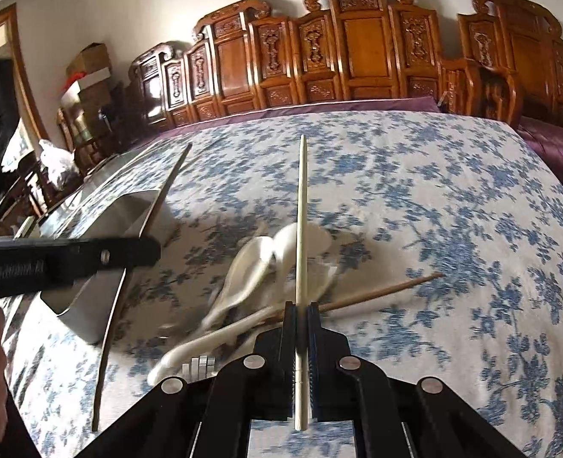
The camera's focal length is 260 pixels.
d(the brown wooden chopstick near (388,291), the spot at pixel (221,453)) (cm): 17.6
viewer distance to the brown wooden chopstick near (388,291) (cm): 18.8
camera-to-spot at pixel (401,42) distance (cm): 86.5
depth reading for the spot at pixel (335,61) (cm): 103.9
